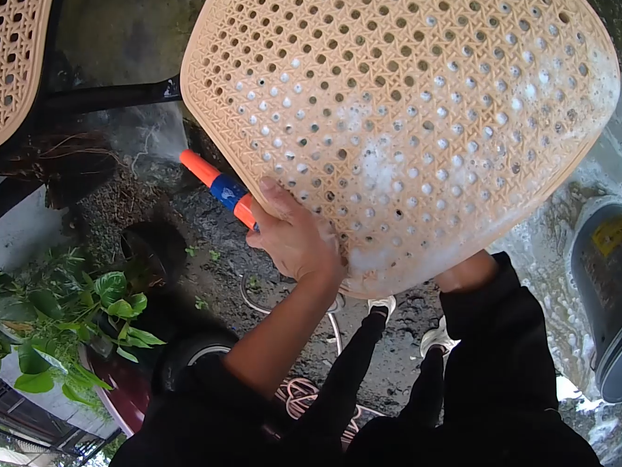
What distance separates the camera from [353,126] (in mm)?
238

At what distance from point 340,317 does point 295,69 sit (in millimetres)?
975

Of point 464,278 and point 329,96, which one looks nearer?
point 329,96

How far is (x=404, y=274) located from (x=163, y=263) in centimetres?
111.4

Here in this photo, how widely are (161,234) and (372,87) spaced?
1102mm

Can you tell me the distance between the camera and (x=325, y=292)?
0.251 meters

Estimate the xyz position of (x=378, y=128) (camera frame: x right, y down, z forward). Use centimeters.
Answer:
(5.9, -8.9, 22.9)

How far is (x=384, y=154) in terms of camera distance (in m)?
0.235

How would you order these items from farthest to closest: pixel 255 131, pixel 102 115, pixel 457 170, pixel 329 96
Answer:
pixel 102 115 → pixel 255 131 → pixel 329 96 → pixel 457 170

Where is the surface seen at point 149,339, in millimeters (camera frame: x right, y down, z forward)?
(-652, 437, 981)

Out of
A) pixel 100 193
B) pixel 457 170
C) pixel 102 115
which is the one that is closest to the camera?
pixel 457 170

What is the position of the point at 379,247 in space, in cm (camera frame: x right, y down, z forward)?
(6.4, 1.3, 26.5)

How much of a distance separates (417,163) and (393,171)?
0.022m

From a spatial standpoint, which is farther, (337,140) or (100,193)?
(100,193)

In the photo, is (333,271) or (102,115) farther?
(102,115)

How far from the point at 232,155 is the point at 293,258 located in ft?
0.417

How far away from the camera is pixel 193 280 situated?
1392mm

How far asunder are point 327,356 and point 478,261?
1.107 m

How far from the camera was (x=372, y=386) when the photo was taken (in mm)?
1206

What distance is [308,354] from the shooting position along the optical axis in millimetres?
1300

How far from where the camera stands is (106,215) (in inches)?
62.22

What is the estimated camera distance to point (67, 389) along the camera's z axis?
71.5 cm

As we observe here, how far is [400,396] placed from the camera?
1148mm
